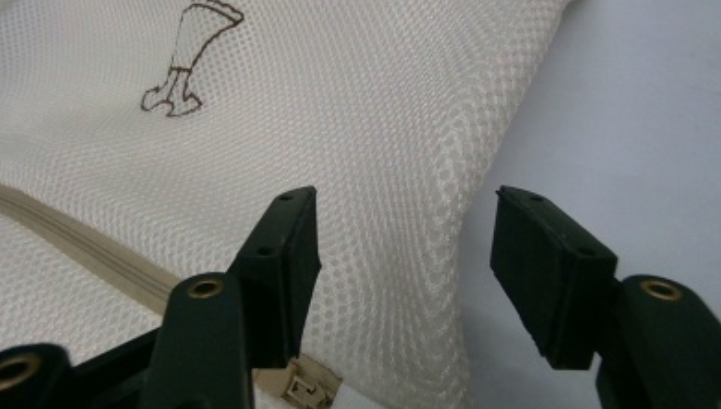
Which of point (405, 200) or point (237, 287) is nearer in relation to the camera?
point (237, 287)

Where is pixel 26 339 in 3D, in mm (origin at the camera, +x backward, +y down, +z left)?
(-157, 52, 128)

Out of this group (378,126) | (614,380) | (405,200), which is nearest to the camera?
(614,380)

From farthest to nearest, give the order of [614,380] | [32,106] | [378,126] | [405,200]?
1. [32,106]
2. [378,126]
3. [405,200]
4. [614,380]

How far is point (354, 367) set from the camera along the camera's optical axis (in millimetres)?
100

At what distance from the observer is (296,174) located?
0.177 metres

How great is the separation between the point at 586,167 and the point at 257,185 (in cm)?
13.5

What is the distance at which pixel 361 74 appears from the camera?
7.31 inches

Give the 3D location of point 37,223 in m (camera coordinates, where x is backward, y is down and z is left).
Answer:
(-0.193, 0.009, 0.153)

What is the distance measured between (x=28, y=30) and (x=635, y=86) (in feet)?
1.207

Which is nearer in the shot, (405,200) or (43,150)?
(405,200)

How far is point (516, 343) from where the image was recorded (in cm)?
11.9

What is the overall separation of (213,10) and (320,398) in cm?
22.2

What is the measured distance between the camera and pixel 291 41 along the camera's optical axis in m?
0.207

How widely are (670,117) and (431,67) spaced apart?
0.316 ft

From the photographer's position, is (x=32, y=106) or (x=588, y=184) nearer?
(x=588, y=184)

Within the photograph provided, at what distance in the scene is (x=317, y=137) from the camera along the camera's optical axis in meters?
0.184

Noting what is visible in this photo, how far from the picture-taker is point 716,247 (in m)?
0.123

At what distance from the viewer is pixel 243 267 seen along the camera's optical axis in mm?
71

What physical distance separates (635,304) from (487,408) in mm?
66

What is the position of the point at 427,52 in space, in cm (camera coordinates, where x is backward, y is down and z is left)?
(-16.9, -6.4, -2.9)

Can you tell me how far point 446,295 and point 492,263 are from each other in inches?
0.55

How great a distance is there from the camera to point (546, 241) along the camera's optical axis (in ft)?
0.249
